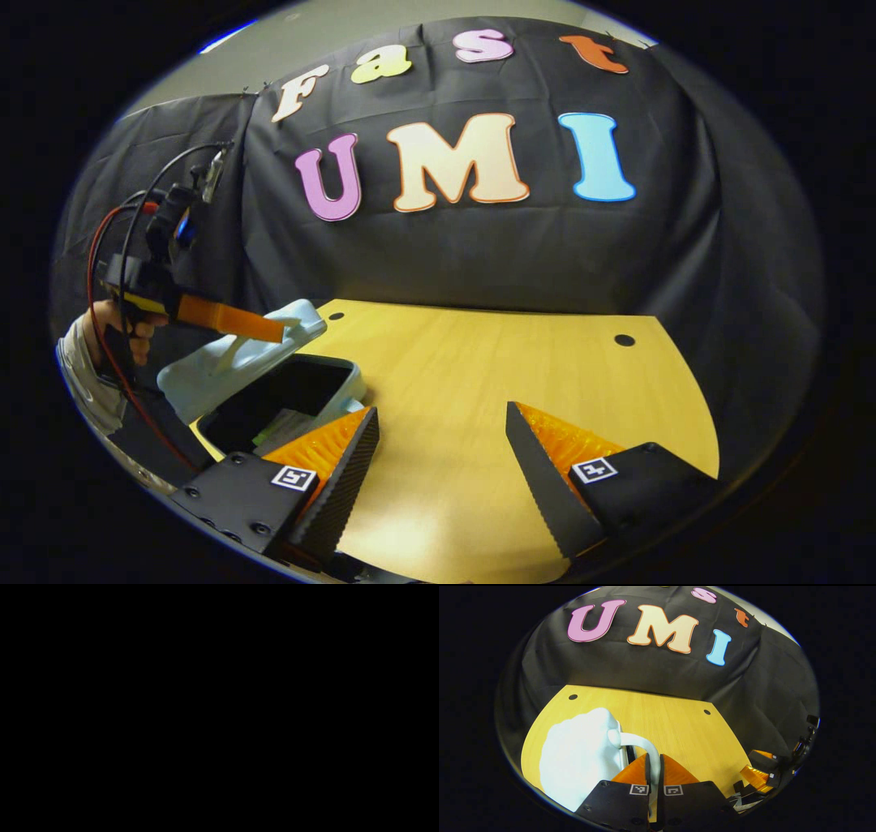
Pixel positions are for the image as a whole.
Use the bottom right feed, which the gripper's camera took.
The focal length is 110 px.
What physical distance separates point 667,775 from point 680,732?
15.62 inches

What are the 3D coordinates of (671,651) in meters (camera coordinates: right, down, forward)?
(0.072, -0.352, 0.487)

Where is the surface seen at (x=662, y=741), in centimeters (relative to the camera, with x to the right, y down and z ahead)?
(2.0, 13.7, 40.8)

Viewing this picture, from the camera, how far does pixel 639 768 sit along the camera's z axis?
0.101 m

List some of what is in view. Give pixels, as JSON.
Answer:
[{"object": "lid", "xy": [579, 760]}]

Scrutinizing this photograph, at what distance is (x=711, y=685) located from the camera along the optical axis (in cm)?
70.3

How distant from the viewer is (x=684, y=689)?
698 mm

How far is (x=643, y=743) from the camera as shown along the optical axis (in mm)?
137

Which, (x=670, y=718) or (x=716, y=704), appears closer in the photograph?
(x=670, y=718)

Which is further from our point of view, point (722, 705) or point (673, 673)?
point (722, 705)

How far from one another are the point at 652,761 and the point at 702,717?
22.15 inches

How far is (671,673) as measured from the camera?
58.8 cm

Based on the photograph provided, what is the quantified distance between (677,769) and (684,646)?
1.982ft

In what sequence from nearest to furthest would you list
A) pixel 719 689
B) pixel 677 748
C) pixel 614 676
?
pixel 677 748 → pixel 614 676 → pixel 719 689

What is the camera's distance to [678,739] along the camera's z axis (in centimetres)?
43.9

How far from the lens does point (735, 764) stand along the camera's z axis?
0.357 m

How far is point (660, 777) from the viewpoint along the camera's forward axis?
86mm

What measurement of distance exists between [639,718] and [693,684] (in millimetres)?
436
